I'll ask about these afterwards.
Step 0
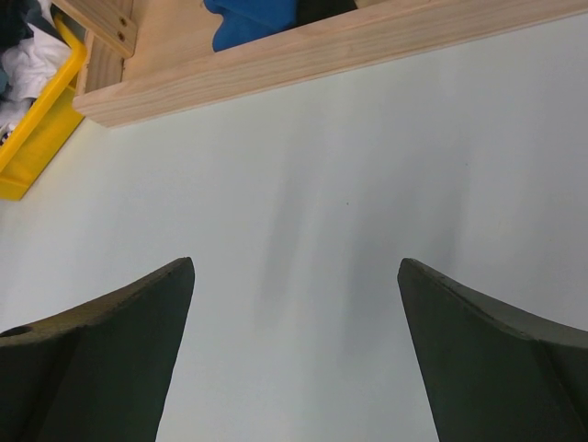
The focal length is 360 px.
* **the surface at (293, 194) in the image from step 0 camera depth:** 33.3 cm
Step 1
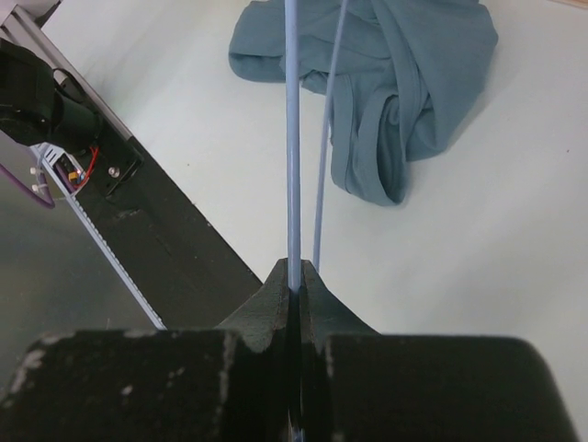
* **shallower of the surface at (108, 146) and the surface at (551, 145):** the surface at (551, 145)
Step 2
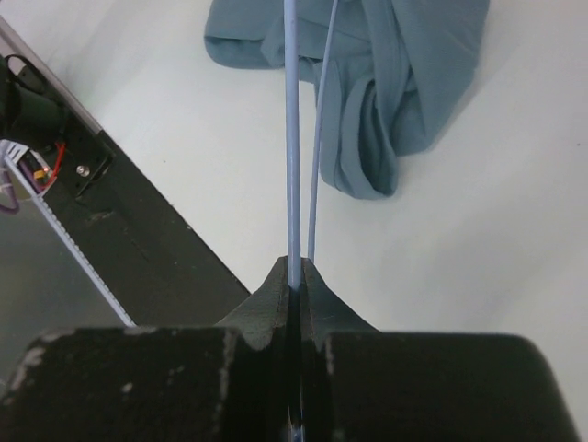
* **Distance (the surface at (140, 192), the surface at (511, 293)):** 38.6 cm
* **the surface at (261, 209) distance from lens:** 36.5 cm
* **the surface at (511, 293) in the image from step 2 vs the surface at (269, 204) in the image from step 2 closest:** the surface at (511, 293) in the image from step 2
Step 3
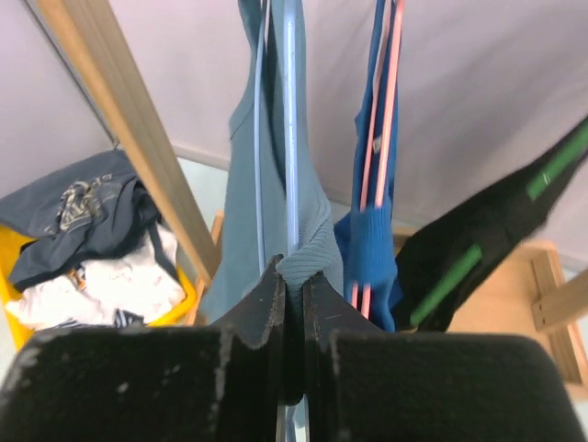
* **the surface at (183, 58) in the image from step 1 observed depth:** 47.1 cm
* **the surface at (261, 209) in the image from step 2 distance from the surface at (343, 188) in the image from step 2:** 8.9 cm
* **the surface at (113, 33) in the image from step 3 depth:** 25.4 cm
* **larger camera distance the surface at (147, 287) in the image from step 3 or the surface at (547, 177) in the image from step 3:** the surface at (147, 287) in the image from step 3
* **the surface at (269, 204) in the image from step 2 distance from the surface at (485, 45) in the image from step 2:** 24.4 cm
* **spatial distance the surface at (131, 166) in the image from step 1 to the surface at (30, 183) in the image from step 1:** 19.2 cm
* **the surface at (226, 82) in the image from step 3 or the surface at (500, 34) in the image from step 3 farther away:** the surface at (226, 82) in the image from step 3
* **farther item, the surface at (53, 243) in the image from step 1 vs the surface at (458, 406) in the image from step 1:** the surface at (53, 243) in the image from step 1
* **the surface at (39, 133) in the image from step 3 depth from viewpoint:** 67.3 cm
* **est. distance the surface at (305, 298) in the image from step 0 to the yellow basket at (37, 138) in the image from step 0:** 40.5 cm
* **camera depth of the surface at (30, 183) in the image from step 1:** 52.1 cm
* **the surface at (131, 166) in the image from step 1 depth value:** 45.8 cm
